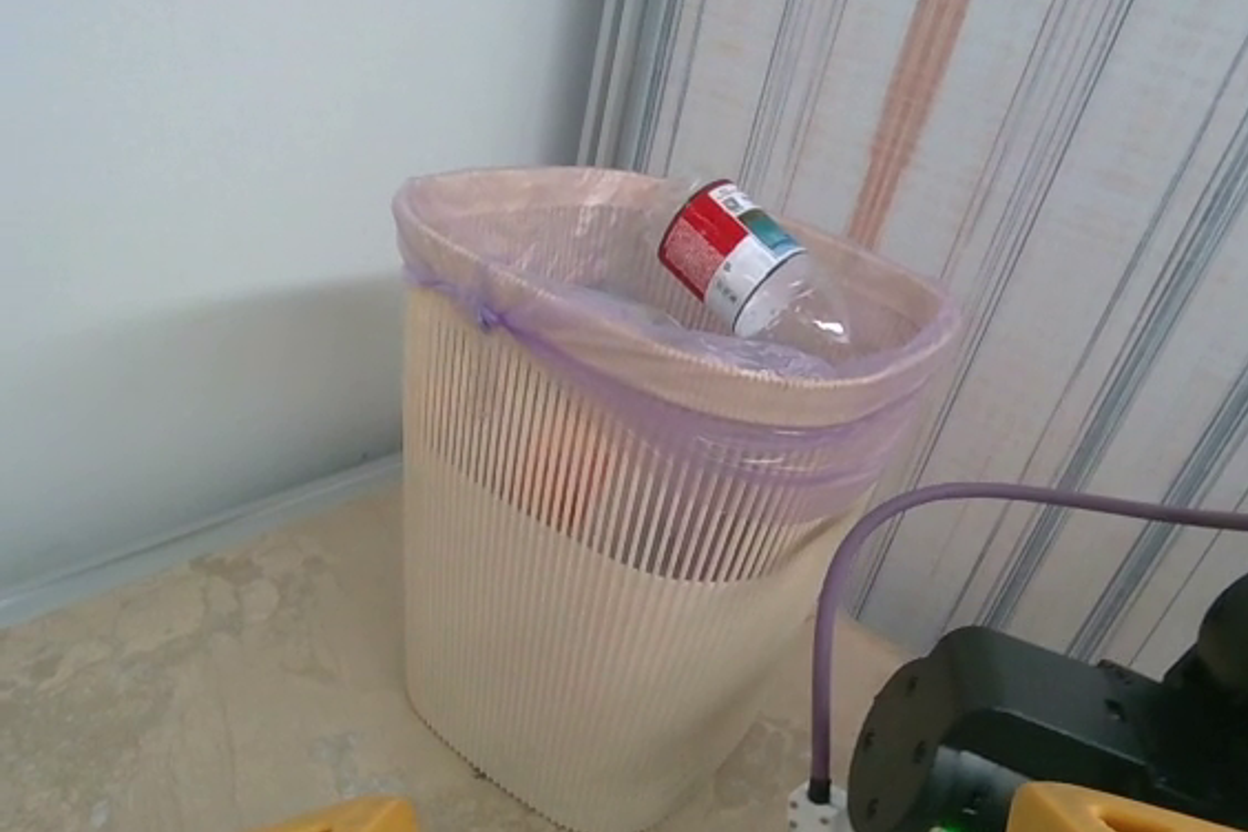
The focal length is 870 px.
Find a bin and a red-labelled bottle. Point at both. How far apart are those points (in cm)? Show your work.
Bin: at (618, 631), depth ≈ 38.4 cm
Red-labelled bottle: at (742, 264), depth ≈ 47.5 cm
Offset across the image ≈ 19.8 cm
Depth offset = 47.5 - 38.4 = 9.1 cm
Distance = √(offset across the image² + depth offset²) = √(19.8² + 9.1²) = 21.8 cm
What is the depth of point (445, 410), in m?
0.38
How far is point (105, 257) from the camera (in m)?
0.55
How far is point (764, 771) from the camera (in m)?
0.56
